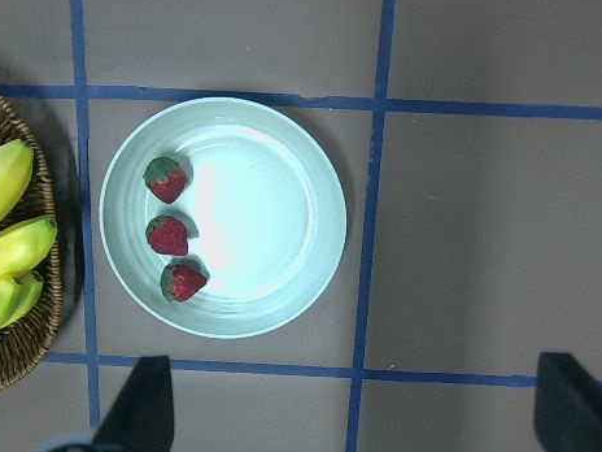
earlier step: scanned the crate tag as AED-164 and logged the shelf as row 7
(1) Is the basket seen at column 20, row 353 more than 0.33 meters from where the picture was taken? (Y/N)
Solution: Y.
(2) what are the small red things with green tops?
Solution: they're strawberries.
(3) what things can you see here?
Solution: plate, strawberries, basket, bananas
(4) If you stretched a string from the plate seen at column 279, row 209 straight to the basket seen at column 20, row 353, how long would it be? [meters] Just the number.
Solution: 0.252
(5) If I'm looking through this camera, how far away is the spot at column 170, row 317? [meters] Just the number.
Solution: 0.507
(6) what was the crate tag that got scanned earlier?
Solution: the crate tag was AED-164.
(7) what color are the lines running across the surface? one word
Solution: blue
